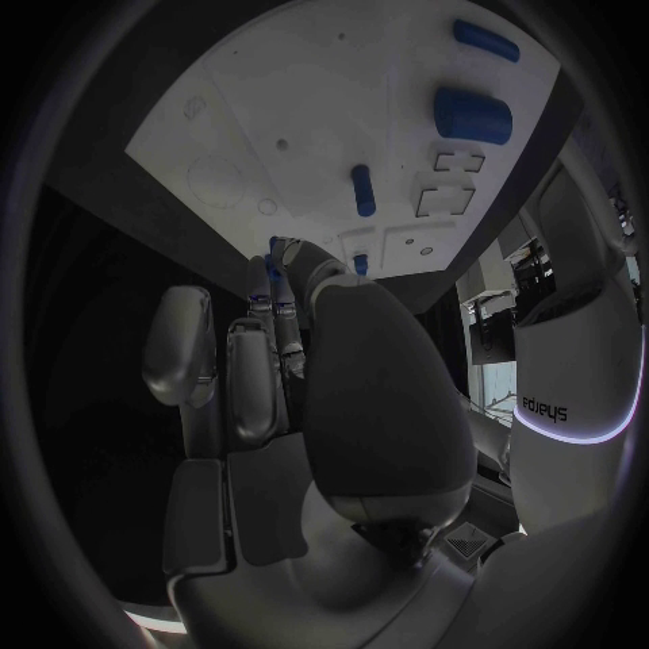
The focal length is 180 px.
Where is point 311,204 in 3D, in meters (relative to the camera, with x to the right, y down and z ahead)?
(-0.009, -0.104, 0.183)

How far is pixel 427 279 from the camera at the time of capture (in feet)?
1.342

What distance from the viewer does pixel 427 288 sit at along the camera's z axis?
1.557ft

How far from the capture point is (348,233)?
24.2 cm

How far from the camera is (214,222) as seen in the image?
19.2 centimetres

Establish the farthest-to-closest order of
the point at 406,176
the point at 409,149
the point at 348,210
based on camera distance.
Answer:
1. the point at 348,210
2. the point at 406,176
3. the point at 409,149

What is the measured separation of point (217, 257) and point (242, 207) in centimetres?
11.9

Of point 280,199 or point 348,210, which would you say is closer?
point 280,199

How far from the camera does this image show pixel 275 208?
0.191 m

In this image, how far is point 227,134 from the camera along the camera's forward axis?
0.106 meters

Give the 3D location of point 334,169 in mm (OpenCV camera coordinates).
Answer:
(13, -111, 141)

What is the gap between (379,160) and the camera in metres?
0.132

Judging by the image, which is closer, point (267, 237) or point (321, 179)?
point (321, 179)

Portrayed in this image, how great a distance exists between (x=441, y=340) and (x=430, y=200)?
1432 millimetres

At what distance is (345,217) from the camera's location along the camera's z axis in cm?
21.2

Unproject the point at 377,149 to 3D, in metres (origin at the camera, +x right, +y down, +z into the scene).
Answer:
(0.049, -0.118, 0.122)

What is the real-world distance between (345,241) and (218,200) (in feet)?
0.575

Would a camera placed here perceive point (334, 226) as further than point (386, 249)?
No

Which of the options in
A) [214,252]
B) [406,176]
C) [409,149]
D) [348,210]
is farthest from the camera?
[214,252]

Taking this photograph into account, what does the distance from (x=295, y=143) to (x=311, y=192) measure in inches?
2.05

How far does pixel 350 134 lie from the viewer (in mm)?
111

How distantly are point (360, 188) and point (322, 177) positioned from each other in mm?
39

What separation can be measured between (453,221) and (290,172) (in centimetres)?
23.5
